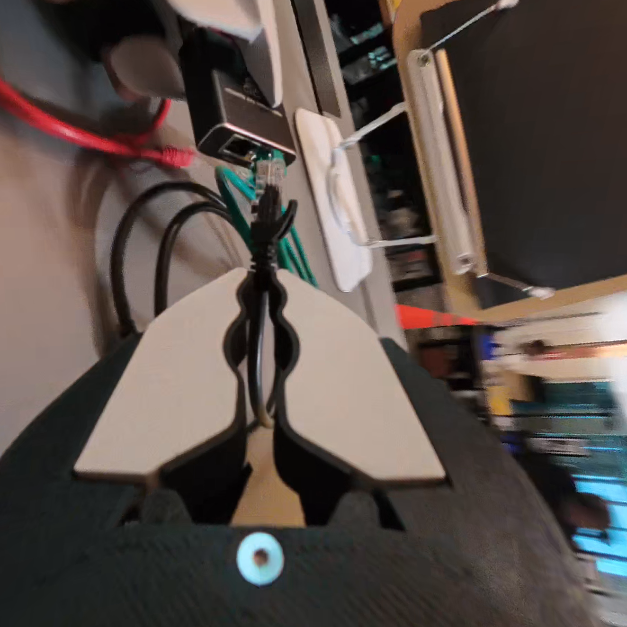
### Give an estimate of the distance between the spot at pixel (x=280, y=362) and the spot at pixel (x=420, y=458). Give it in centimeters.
Close to 5.0 cm.

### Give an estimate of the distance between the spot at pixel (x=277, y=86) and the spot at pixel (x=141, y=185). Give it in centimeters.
Close to 9.2 cm.

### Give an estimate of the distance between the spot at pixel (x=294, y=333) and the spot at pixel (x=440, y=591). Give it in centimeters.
Close to 5.9 cm.

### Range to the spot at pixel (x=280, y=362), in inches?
The depth is 4.4 in.

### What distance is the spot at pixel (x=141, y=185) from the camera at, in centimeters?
Its depth is about 20.3 cm.

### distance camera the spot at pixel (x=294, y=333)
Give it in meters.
Close to 0.098 m.

